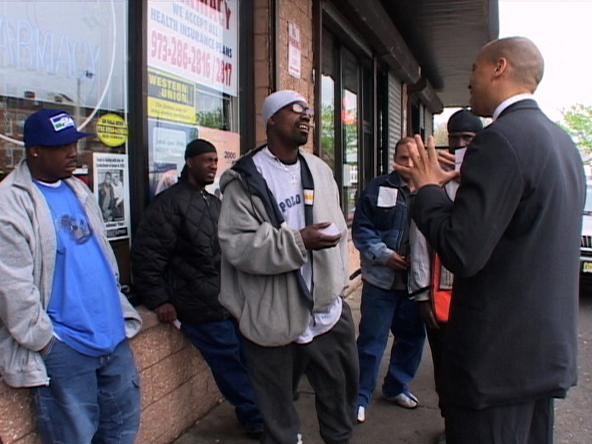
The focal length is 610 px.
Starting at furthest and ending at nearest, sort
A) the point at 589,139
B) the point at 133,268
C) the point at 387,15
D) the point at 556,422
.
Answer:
the point at 589,139
the point at 387,15
the point at 556,422
the point at 133,268

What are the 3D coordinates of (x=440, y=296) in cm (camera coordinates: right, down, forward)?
(75, 39, 319)

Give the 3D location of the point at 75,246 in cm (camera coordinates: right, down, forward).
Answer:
(-88, 10, 246)

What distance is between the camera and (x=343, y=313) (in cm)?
303

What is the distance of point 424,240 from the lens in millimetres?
3367

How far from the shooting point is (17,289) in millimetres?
2199

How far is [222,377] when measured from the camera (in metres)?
3.66

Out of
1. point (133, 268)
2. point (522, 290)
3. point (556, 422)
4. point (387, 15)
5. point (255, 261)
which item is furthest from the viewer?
point (387, 15)

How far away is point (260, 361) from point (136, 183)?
1.48 metres

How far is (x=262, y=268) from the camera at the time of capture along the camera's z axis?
104 inches

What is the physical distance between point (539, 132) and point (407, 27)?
917cm

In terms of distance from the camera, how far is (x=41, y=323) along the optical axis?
226 cm

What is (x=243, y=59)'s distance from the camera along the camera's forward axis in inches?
194

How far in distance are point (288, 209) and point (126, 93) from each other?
146cm

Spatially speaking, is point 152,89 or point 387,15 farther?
point 387,15

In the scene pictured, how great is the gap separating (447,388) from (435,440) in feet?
6.33

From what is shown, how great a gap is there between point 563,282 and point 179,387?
255cm

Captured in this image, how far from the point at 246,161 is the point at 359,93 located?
21.2 ft

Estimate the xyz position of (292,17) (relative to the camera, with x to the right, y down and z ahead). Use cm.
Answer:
(-3, -177, 533)

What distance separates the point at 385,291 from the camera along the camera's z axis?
13.0 feet

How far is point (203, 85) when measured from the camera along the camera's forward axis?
174 inches

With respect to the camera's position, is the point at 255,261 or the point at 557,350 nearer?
the point at 557,350

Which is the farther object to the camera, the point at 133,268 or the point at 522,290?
the point at 133,268
